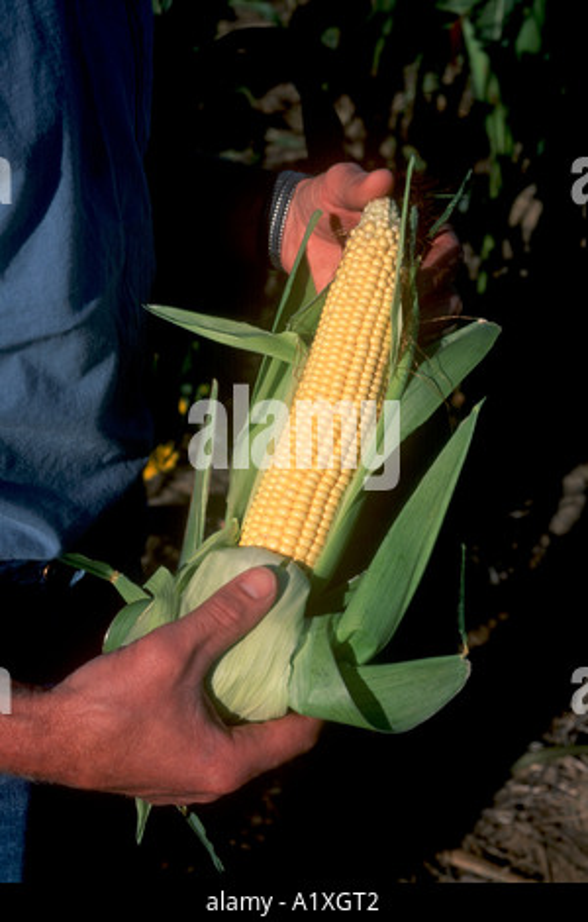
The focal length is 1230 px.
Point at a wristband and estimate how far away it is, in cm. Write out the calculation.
Pixel: (281, 212)
Edge pixels: (273, 265), (289, 171)
Apparent size = √((289 − 273)² + (265 − 171)²) = 95 px
Physical size ≈ 5.8 cm
Depth = focal length × physical size / apparent size = 1230 × 5.8 / 95 = 75.1 cm
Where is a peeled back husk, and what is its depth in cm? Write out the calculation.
Pixel: (263, 644)
Edge pixels: (249, 548), (259, 718)
Apparent size = √((259 − 249)² + (718 − 548)²) = 170 px
Physical size ≈ 8.1 cm
Depth = focal length × physical size / apparent size = 1230 × 8.1 / 170 = 58.6 cm
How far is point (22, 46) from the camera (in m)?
0.539
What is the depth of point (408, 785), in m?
0.930
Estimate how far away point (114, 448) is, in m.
0.639
